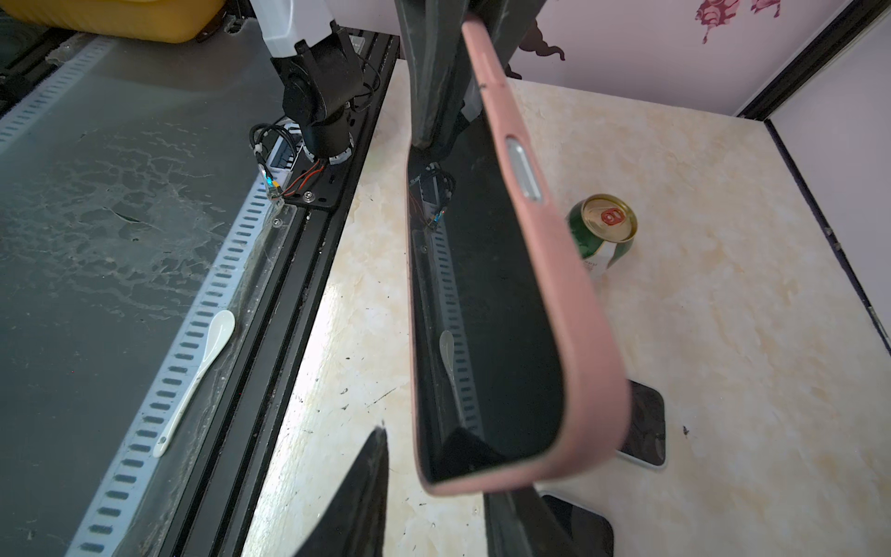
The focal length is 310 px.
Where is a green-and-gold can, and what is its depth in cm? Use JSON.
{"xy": [601, 219], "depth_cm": 30.0}
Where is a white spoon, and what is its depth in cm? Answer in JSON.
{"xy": [221, 327], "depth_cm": 32.2}
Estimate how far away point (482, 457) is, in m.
0.063
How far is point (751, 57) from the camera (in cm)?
56.8
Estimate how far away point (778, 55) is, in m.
0.559
